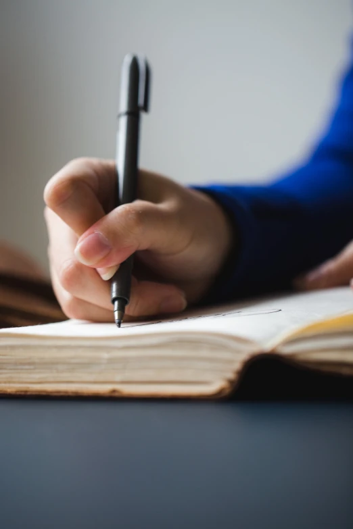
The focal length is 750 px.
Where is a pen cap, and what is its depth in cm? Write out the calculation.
Pixel: (134, 84)
Opposite edges: (133, 112), (136, 55)
Size in the image = sqrt((136 - 133)^2 + (112 - 55)^2) = 57 px
True size: about 2.9 cm
Distance = focal length * true size / size in the image = 750 * 2.9 / 57 = 38.2 cm
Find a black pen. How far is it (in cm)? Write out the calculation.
Pixel: (129, 160)
Opposite edges: (119, 326), (135, 57)
Size in the image = sqrt((135 - 119)^2 + (326 - 57)^2) = 269 px
True size: about 13.7 cm
Distance = focal length * true size / size in the image = 750 * 13.7 / 269 = 38.2 cm
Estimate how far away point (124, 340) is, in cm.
28.0
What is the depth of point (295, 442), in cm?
25.9
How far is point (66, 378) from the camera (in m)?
0.288
